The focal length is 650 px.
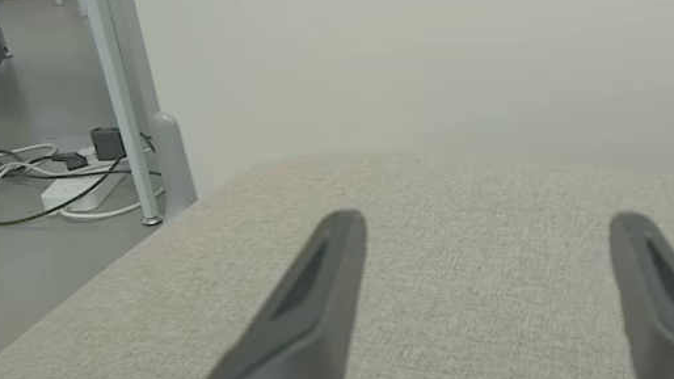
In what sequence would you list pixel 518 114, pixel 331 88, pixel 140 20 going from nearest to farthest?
1. pixel 518 114
2. pixel 331 88
3. pixel 140 20

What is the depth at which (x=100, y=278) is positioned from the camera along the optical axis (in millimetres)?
419

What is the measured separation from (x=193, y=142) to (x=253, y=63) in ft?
0.584

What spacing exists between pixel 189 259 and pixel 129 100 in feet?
2.504

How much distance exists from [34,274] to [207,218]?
807mm

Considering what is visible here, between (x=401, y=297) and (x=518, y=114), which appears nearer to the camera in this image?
(x=401, y=297)

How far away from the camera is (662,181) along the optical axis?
0.408m

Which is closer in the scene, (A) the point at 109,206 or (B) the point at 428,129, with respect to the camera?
(B) the point at 428,129

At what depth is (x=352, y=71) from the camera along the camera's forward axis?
0.831m

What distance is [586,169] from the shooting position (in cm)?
44.0

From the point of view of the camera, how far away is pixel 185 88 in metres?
0.967

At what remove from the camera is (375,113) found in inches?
33.22

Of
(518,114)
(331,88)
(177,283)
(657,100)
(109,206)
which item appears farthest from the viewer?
(109,206)

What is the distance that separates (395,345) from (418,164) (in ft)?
0.692

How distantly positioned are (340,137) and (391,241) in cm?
51.9

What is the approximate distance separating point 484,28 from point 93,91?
1.398 m

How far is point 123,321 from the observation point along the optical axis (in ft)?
1.198

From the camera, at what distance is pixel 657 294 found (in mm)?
76

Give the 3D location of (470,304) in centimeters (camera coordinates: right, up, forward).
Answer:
(6.5, -5.7, 31.1)

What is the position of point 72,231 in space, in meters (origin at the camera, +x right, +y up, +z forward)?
(-0.448, -0.074, 1.270)

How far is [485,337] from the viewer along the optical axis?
0.942ft

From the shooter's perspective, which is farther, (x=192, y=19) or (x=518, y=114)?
(x=192, y=19)

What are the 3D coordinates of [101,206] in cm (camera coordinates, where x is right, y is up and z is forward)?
(-42.1, -3.2, 133.0)
